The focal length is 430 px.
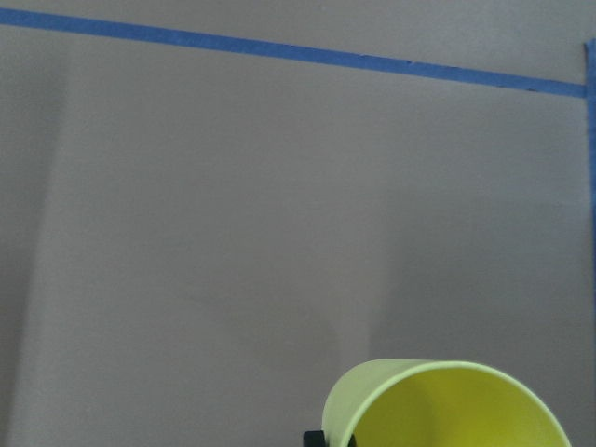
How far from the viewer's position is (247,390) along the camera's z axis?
0.783 feet

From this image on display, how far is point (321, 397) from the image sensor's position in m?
0.244

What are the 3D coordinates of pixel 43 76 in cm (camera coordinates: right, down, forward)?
(-14.4, -8.4, 24.3)

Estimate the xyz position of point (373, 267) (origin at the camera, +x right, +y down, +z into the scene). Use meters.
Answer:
(0.045, 0.025, 0.258)

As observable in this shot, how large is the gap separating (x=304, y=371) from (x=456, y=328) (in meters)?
0.095

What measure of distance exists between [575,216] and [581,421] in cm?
12.8

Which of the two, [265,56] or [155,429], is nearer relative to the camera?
[155,429]

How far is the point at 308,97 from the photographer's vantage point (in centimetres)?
26.5

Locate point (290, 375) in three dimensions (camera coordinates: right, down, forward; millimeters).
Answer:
(-5, 84, 243)

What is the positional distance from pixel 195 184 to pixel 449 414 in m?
0.180

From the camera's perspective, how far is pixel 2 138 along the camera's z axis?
0.774 ft

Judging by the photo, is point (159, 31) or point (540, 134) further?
point (540, 134)

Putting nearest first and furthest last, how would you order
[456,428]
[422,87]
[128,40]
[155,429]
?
1. [456,428]
2. [155,429]
3. [128,40]
4. [422,87]

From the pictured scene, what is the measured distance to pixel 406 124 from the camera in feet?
0.894

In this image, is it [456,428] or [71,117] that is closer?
[456,428]

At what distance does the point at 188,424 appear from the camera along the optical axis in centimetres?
23.2

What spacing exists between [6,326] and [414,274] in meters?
0.226

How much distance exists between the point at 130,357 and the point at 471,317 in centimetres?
19.8

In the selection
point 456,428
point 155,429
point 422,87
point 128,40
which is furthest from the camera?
point 422,87

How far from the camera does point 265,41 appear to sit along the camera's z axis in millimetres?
265

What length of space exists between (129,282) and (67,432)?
82 mm

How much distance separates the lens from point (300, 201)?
25.6cm

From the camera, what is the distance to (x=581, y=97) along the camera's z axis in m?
0.295
